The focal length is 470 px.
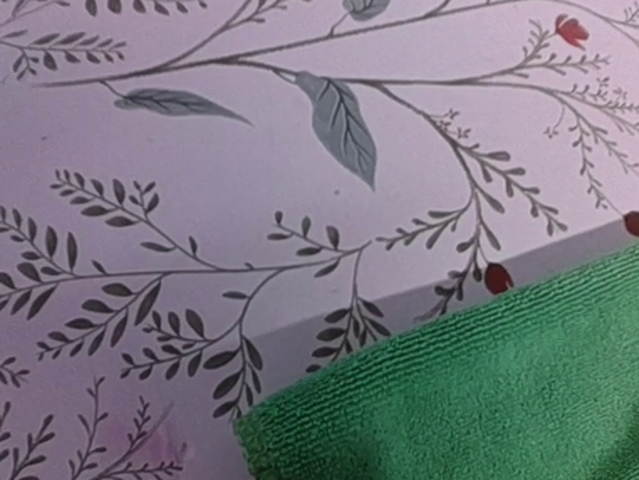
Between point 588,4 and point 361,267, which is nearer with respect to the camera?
point 361,267

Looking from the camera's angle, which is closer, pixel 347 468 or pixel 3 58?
pixel 347 468

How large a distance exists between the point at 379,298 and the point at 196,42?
0.095m

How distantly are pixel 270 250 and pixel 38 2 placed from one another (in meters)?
0.130

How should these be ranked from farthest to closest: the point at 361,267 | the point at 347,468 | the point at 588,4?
the point at 588,4
the point at 361,267
the point at 347,468

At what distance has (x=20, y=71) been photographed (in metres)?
0.131

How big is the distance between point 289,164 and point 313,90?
2.4cm

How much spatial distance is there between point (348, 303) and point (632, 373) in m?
0.083

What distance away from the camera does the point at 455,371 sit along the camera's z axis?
10.6 cm

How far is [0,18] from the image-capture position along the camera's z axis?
13.7 centimetres

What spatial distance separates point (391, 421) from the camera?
103 mm

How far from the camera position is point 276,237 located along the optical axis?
122 millimetres

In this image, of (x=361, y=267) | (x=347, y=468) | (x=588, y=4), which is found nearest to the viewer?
(x=347, y=468)

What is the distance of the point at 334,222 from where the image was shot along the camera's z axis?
0.124 meters

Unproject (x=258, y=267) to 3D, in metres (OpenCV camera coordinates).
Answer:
(-0.016, 0.007, 0.120)

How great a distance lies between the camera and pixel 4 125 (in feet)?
0.415

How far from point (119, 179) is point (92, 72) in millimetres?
40

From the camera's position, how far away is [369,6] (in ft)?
0.467

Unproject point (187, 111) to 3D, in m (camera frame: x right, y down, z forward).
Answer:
(-0.038, -0.037, 0.129)

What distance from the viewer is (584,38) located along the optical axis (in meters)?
0.146

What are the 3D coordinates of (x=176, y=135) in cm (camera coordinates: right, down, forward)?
(-4.0, -3.0, 12.8)

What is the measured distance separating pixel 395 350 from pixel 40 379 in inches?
3.71

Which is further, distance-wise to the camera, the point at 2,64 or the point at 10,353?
the point at 2,64
